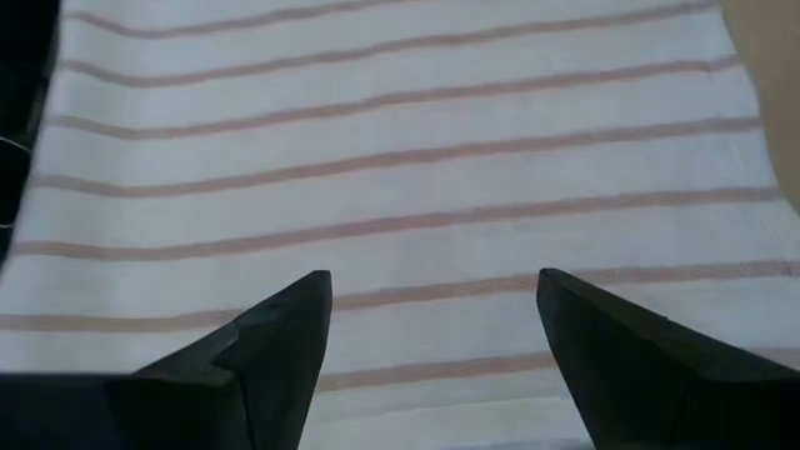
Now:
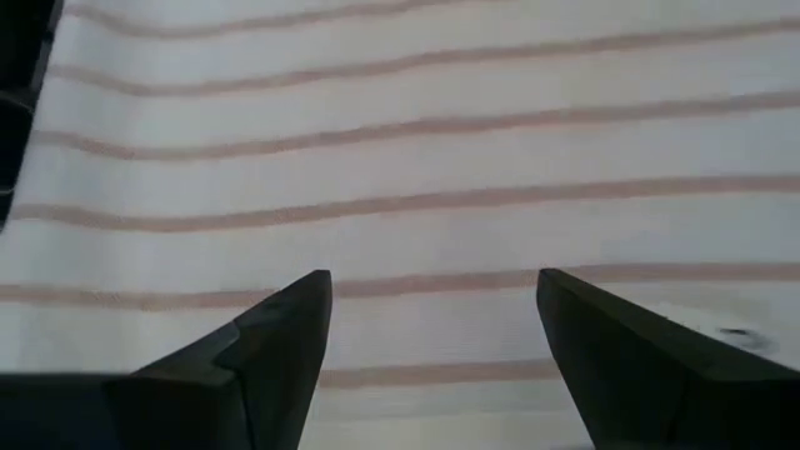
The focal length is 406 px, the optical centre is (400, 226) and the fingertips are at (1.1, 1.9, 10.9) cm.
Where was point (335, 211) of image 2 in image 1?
[315, 236]
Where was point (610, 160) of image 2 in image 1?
[554, 183]
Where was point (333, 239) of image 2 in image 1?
[315, 260]
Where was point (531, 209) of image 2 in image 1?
[491, 227]
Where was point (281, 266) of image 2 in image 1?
[266, 287]
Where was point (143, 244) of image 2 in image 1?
[136, 272]
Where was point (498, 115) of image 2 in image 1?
[454, 147]
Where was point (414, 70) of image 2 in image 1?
[378, 110]
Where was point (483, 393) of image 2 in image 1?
[468, 389]
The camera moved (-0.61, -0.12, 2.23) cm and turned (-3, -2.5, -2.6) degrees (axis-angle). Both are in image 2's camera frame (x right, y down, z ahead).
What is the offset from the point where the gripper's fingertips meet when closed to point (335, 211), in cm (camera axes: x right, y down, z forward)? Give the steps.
Match in image 1: (315, 236)
Lens distortion: small
Without the rotation = (315, 236) rotated by (3, 2.5, 2.6) degrees = (333, 211)
Parallax in x = 333 − 335 = -2 px, too small to triangulate
Depth by eye ≈ 16.5 cm
Right of the camera = (x − centre x) × depth / focal length = (335 − 400) × 16.5 / 406 = -2.6 cm
Down from the camera = (y − centre y) × depth / focal length = (211 − 226) × 16.5 / 406 = -0.6 cm
From the fingertips = (right, down, depth) − fingertips = (-2.6, -0.6, 16.5) − (1.1, 1.9, 10.9) = (-3.7, -2.5, 5.6) cm
Between the fingers? no
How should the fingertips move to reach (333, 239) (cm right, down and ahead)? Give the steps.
Match in image 1: (315, 260)
Lens distortion: small
Without the rotation = (315, 260) rotated by (3, 2.5, 2.6) degrees = (333, 235)
Parallax in y = 235 − 239 = -4 px, too small to triangulate
Depth by eye ≈ 16.2 cm
Right of the camera = (x − centre x) × depth / focal length = (333 − 400) × 16.2 / 406 = -2.7 cm
Down from the camera = (y − centre y) × depth / focal length = (239 − 226) × 16.2 / 406 = 0.5 cm
From the fingertips = (right, down, depth) − fingertips = (-2.7, 0.5, 16.2) − (1.1, 1.9, 10.9) = (-3.8, -1.4, 5.3) cm
Between the fingers? no
